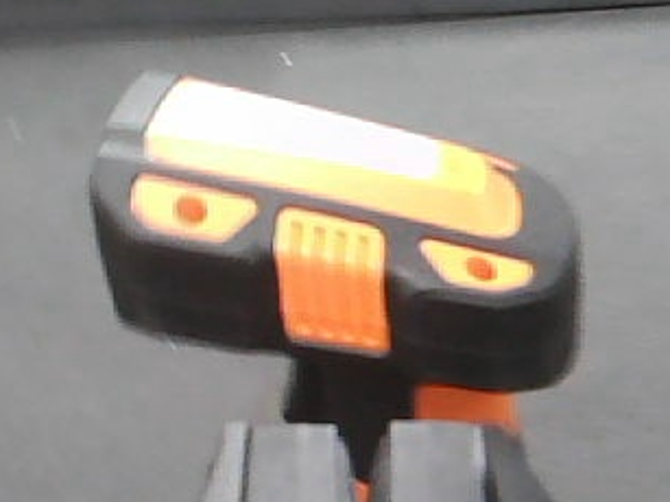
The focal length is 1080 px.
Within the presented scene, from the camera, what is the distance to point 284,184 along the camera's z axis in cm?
22.5

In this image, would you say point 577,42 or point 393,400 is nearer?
point 393,400

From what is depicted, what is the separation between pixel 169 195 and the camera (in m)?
0.220

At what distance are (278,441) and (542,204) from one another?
0.138 m

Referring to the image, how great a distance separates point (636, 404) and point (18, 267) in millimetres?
319

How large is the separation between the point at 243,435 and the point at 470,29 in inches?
27.85

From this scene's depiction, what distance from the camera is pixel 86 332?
0.503 meters

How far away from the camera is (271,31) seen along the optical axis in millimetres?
829

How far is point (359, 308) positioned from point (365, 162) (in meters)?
0.034

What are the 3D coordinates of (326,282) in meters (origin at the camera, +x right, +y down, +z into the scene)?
(-0.002, 0.006, 0.217)

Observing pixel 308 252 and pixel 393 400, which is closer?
pixel 308 252

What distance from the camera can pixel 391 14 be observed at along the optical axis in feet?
2.685

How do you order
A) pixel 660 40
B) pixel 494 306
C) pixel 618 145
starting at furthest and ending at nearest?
pixel 660 40
pixel 618 145
pixel 494 306

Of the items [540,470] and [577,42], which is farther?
[577,42]

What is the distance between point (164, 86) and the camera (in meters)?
0.243

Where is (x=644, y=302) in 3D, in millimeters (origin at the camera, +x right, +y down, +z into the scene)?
(136, 23, 472)

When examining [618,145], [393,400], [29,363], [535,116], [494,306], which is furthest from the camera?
[535,116]

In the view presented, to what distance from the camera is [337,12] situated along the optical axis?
2.703 ft

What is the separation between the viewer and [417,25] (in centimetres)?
80.8

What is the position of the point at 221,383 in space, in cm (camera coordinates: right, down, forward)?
(-4.8, 5.6, 46.0)

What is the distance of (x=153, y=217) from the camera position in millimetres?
216

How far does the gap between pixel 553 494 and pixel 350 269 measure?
20.1 cm

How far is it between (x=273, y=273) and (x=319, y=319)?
0.046ft
